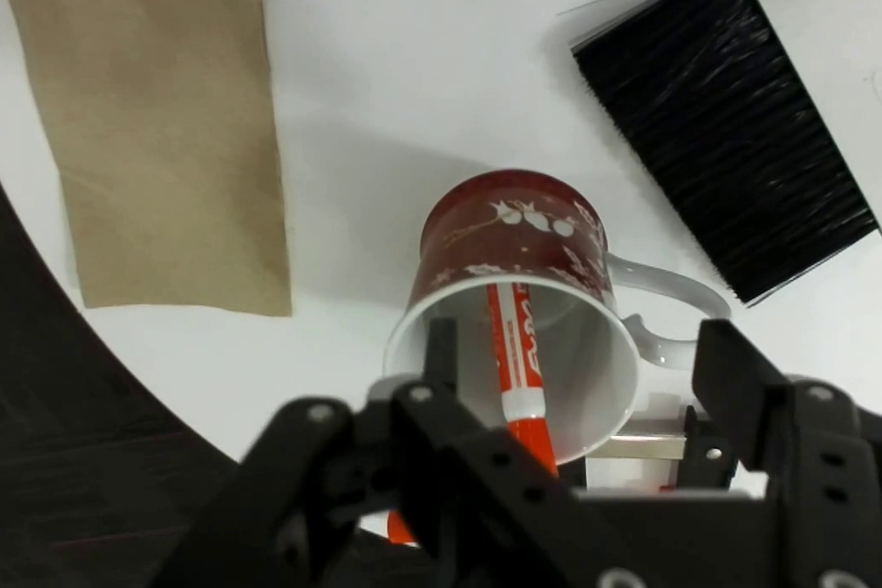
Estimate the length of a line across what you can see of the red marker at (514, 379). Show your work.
Physical size ≈ 1.6 cm
Endpoints: (500, 382), (540, 376)
Size in pixels = √((540 − 500)² + (382 − 376)²) = 40 px
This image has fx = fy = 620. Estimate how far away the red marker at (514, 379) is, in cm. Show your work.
Distance = focal length × physical size / size in pixels = 620 × 1.6 / 40 = 24.8 cm
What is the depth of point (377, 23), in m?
0.252
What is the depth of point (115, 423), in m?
1.469
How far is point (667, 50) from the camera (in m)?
0.232
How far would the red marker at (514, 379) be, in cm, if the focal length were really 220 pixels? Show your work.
Distance = focal length × physical size / size in pixels = 220 × 1.6 / 40 = 8.8 cm
